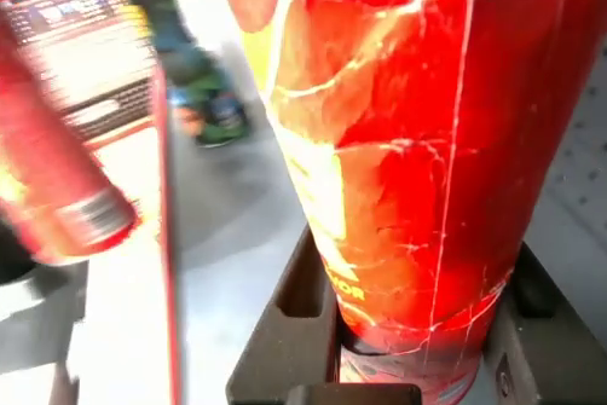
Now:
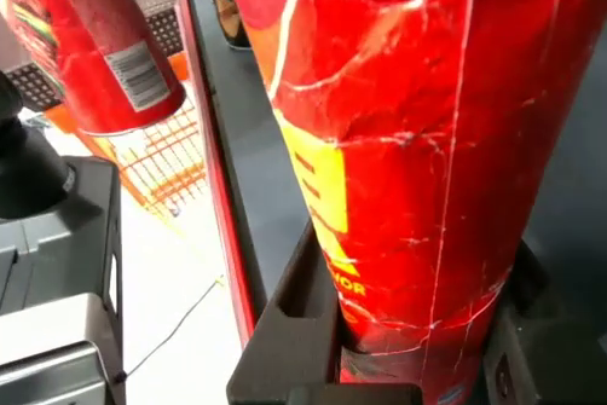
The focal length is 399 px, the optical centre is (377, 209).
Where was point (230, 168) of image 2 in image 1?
[180, 275]
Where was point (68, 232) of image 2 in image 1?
[40, 299]
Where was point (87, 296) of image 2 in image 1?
[54, 365]
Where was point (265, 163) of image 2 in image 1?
[211, 272]
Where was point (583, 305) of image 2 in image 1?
out of view
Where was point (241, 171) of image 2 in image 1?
[189, 279]
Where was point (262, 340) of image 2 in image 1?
on the gripper
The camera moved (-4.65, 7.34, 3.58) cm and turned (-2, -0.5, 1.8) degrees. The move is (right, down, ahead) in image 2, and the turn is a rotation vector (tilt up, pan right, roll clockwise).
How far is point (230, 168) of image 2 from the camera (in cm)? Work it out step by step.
In image 1: (180, 275)
Lens distortion: small
With the camera's turn undone = (180, 275) rotated by (2, 0.5, -1.8) degrees = (187, 267)
Disparity in y = 267 - 168 = 99 px
Pixels from centre = 267 - 209 = 58 px
Depth = (focal length * move down - pixels from centre * move ahead) / disparity = (399 * 7.34 - 58 * 3.58) / 99 = (2928.66 - 207.64) / 99 = 2721.02 / 99 = 27.5 cm
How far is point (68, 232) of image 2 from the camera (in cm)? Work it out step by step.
In image 1: (40, 299)
Lens distortion: small
With the camera's turn undone = (40, 299) rotated by (2, 0.5, -1.8) degrees = (51, 294)
Disparity in y = 294 - 232 = 62 px
Pixels from centre = 294 - 209 = 85 px
Depth = (focal length * move down - pixels from centre * move ahead) / disparity = (399 * 7.34 - 85 * 3.58) / 62 = (2928.66 - 304.3) / 62 = 2624.36 / 62 = 42.3 cm
